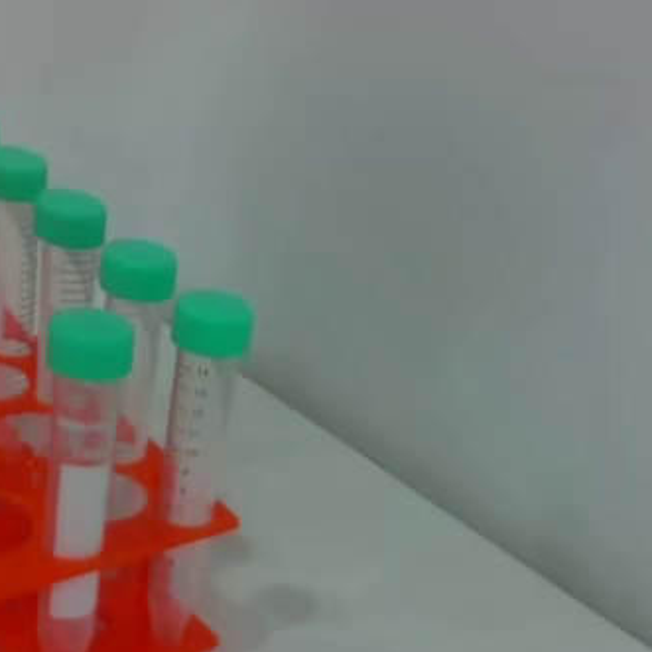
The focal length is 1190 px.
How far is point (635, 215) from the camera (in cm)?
38.7
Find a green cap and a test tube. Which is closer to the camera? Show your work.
Green cap: pixel (136, 270), depth ≈ 32.5 cm
Test tube: pixel (89, 339), depth ≈ 28.4 cm
Comparison: 28.4 < 32.5
Answer: test tube
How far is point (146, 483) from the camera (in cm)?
35.0
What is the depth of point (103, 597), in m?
0.361
